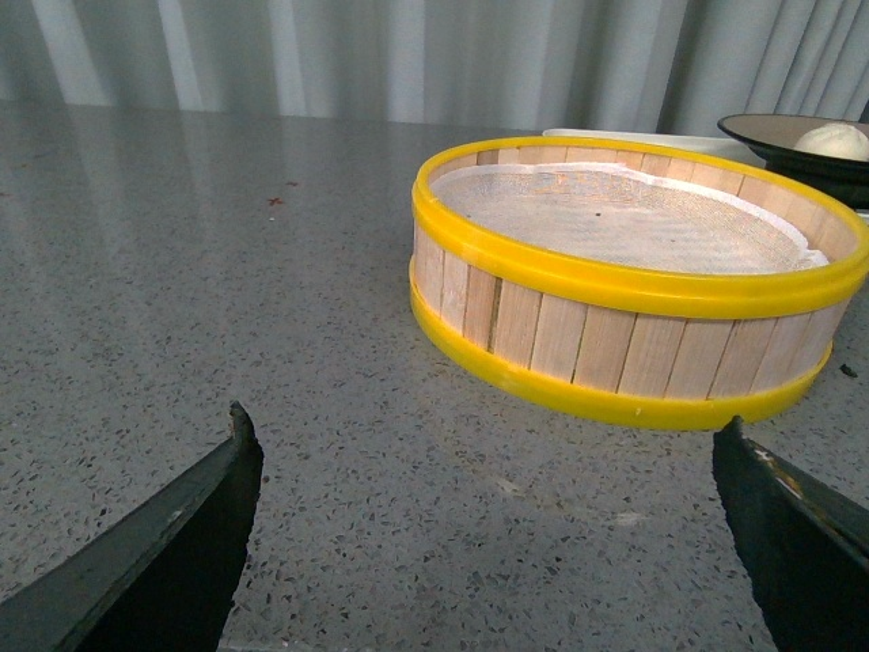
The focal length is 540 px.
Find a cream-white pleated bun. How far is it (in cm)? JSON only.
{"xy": [837, 139], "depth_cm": 39.5}
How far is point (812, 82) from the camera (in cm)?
67.0
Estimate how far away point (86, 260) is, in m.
0.33
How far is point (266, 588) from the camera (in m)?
0.15
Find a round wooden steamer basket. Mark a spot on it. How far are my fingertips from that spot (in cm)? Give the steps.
Where the fingertips would meet: pixel (481, 448), depth ~ 10.2 cm
Round wooden steamer basket: pixel (599, 340), depth ~ 20.5 cm
Ahead = object depth - fingertip depth = 20.5 - 10.2 = 10.3 cm
Right of the fingertips ~ 5.4 cm
Down from the fingertips ~ -1.9 cm
Straight-line distance = sqrt(ahead**2 + right**2 + down**2) = sqrt(10.3**2 + 5.4**2 + (-1.9)**2) = 11.8 cm
